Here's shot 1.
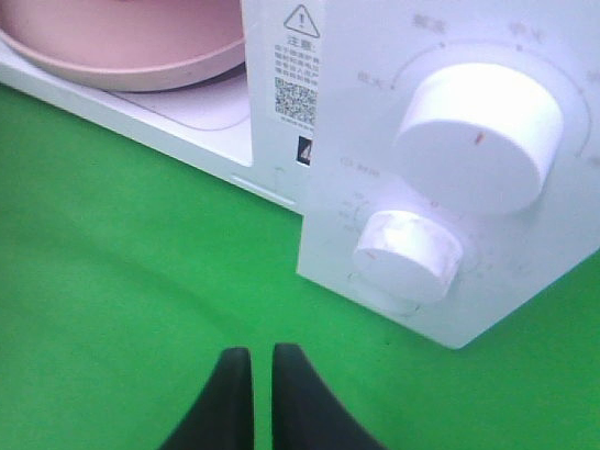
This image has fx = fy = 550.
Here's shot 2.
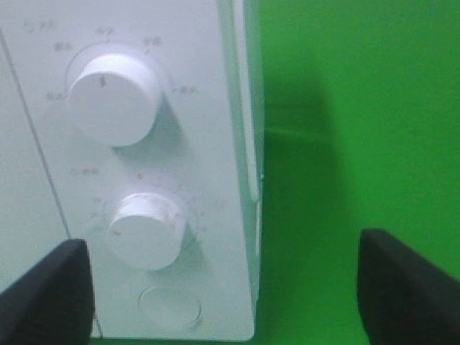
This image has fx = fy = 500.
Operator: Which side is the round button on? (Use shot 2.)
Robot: left
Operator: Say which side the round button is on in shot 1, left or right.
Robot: right
